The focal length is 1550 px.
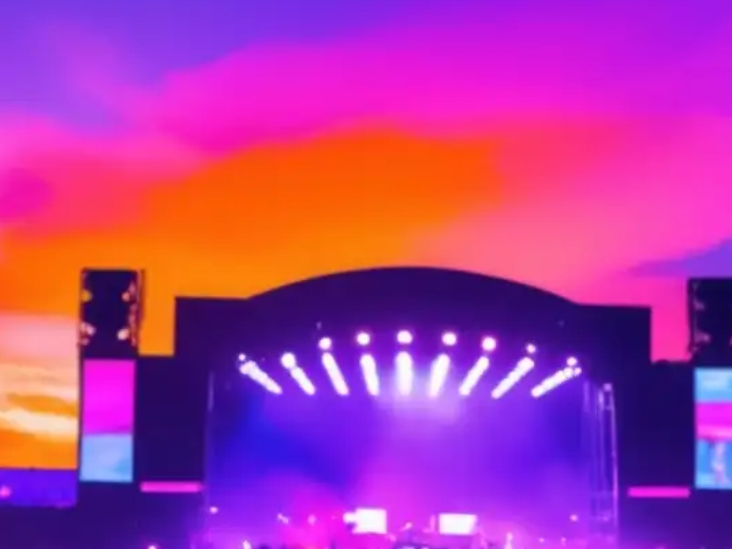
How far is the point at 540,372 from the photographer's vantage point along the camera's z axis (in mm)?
49836

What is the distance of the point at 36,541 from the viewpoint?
49.1 m

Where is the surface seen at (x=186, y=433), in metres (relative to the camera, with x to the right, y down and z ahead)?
(-5.60, 4.97, 48.38)

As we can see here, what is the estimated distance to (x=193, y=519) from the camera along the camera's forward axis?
4813 cm

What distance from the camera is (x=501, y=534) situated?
170ft

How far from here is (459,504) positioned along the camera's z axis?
52274 mm

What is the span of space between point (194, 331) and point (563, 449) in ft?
42.8

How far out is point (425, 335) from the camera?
1810 inches

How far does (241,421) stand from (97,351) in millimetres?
5056

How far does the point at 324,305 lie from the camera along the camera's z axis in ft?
153

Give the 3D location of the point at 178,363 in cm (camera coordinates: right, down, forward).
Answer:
(-586, 281, 4858)

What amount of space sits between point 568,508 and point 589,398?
3981 mm

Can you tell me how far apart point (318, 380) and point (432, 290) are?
6012mm

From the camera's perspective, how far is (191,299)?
48.0 metres

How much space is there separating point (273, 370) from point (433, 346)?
626 centimetres

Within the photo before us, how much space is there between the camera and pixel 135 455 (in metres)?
48.2

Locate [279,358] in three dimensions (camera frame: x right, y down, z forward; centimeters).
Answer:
(-267, 260, 4780)

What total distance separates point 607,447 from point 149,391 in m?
14.7
